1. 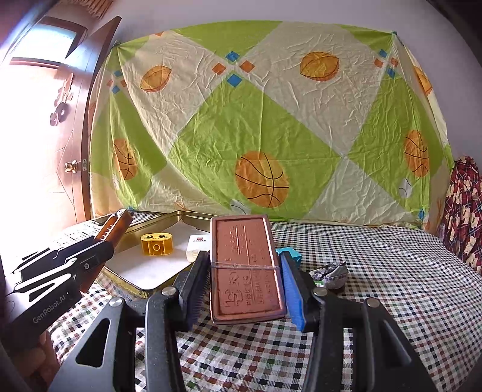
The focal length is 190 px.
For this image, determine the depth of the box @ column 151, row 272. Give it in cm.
about 25.2 centimeters

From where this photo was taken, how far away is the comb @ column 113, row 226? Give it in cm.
about 15.3 centimeters

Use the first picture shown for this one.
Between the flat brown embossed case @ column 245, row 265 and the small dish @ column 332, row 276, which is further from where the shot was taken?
the small dish

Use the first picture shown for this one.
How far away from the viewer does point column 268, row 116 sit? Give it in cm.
about 47.5 centimeters

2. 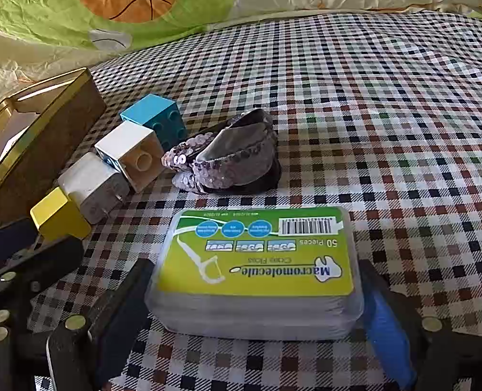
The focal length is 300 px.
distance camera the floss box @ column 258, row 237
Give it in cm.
about 11.2 centimeters

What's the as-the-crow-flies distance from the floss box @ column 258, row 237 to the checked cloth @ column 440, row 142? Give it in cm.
about 14.5 centimeters

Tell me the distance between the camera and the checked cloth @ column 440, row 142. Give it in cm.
about 16.1 centimeters

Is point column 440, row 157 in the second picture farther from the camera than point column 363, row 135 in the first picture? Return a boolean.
false

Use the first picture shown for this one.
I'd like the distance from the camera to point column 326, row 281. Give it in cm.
about 21.6 centimeters

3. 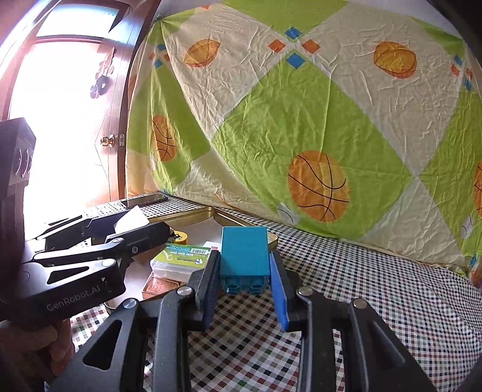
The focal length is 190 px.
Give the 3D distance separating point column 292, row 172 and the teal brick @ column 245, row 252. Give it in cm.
about 33.9 centimeters

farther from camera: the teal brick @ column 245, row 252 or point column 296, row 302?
the teal brick @ column 245, row 252

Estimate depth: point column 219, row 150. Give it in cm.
about 50.2 centimeters

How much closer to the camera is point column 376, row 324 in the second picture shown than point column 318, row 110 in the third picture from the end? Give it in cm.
36.4 centimeters

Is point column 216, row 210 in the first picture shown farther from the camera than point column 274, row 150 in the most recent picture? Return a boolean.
true

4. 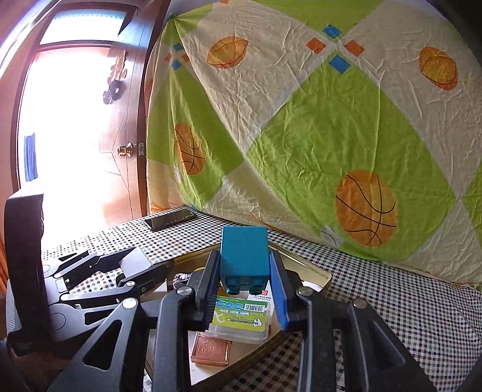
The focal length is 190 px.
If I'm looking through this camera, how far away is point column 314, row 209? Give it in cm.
about 39.6 centimeters

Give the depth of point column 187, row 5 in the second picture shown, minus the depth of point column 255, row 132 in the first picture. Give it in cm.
-14.8 centimeters

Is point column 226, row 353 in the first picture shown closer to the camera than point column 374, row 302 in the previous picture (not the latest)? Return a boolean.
true

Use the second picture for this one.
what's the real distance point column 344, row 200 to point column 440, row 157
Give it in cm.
about 7.5 centimeters

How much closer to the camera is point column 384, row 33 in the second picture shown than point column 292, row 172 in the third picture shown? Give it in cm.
13.5 centimeters

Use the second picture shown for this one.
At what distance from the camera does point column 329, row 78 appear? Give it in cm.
about 23.5 centimeters

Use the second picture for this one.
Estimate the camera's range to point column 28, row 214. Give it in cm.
about 19.6 centimeters

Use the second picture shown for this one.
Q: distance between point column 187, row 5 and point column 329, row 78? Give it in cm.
about 24.7 centimeters

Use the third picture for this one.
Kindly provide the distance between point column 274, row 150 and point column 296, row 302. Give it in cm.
about 39.6 centimeters

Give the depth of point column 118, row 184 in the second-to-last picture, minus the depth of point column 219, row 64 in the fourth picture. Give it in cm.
30.9 centimeters

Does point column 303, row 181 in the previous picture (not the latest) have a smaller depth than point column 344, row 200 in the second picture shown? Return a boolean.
false

